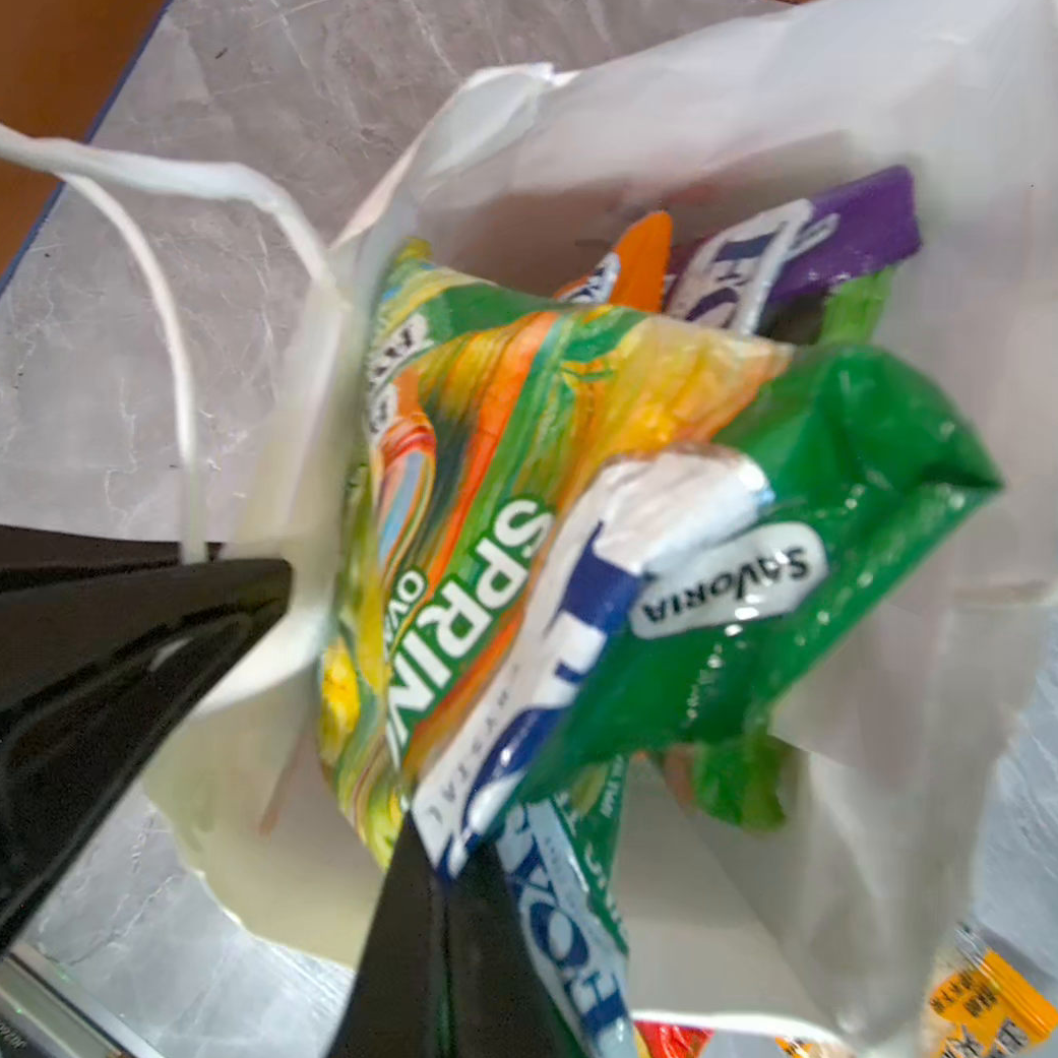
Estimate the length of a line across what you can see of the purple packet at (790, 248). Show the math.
Actual size ≈ 2.3 cm
Endpoints: (771, 209), (813, 294)
Size in pixels = √((813 − 771)² + (294 − 209)²) = 95 px
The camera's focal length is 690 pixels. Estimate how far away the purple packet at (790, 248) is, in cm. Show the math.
Distance from the camera = focal length × actual size ÷ size in pixels = 690 × 2.3 ÷ 95 = 16.7 cm
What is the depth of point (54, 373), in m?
0.494
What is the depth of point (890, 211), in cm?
16.6
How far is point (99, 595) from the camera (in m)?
0.117
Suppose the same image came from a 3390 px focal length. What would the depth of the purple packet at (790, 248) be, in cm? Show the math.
Distance from the camera = focal length × actual size ÷ size in pixels = 3390 × 2.3 ÷ 95 = 82.1 cm
